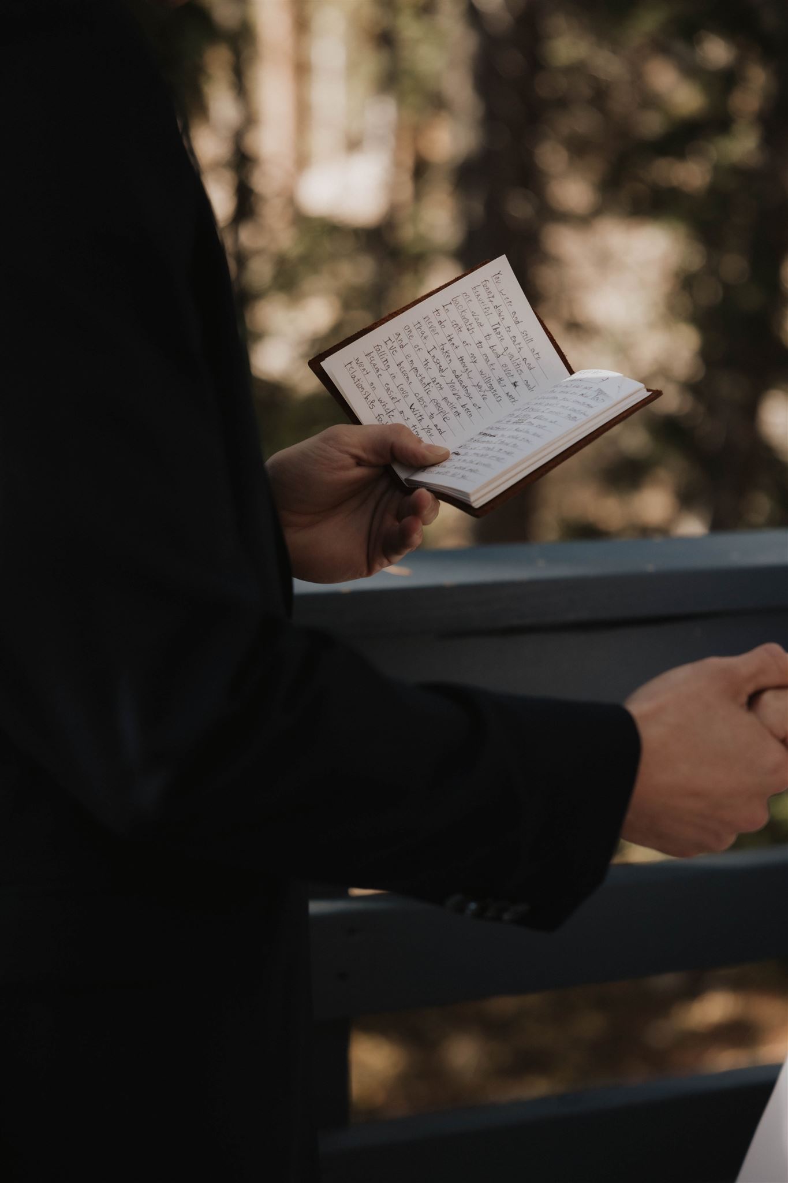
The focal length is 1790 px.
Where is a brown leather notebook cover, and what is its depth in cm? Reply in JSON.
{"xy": [518, 484], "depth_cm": 94.6}
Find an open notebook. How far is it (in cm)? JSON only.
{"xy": [477, 388], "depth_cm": 103.7}
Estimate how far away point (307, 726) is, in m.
0.751
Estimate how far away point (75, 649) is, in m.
0.729
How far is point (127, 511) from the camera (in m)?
0.723
